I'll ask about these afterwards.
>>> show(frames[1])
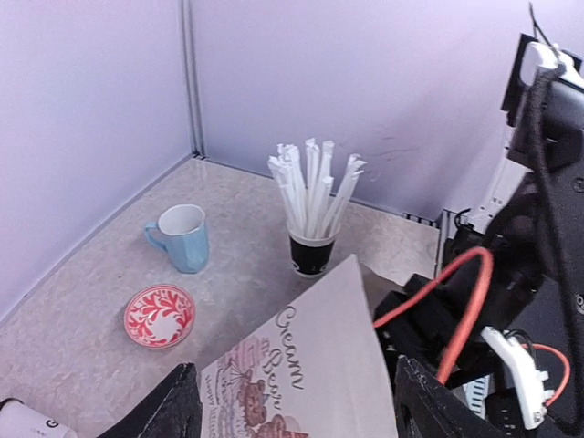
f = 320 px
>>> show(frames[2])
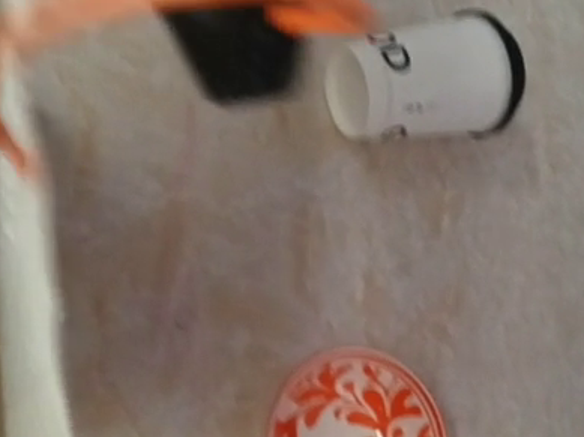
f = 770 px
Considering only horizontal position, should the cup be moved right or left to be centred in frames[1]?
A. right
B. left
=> A. right
